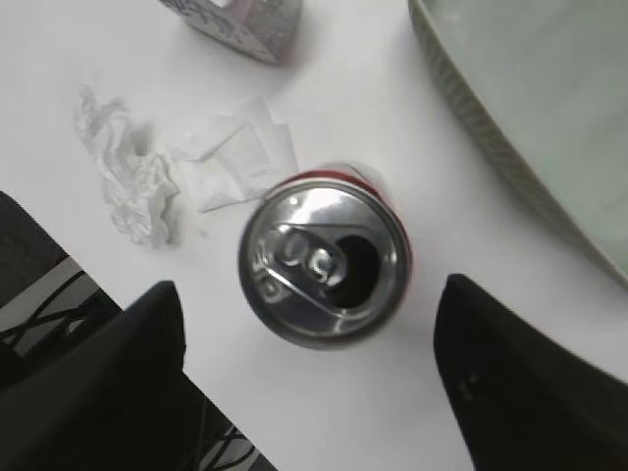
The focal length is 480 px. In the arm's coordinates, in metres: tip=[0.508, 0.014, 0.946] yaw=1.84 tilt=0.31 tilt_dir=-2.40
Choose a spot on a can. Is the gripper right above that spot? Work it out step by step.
Can: at (326, 255)
Going straight down, the gripper lands at: (322, 287)
Gap right in the picture ≈ 0.001 m
Gap up in the picture ≈ 0.010 m
Picture right, in the arm's axes = (cos(yaw), sin(yaw)) = (cos(1.84), sin(1.84)) = (-0.266, 0.964)
Picture up, in the arm's axes = (-sin(yaw), cos(yaw)) = (-0.964, -0.266)
Move = gap right · picture right + gap up · picture up = 0.001 · (-0.266, 0.964) + 0.010 · (-0.964, -0.266) = (-0.010, -0.002) m
New position = tip + move = (0.508, 0.014) + (-0.010, -0.002) = (0.498, 0.012) m
Distance to move = √((-0.010)² + (-0.002)²) = 0.010 m
Lined up (within 0.02 m)? 0.010 < 0.02, so yes
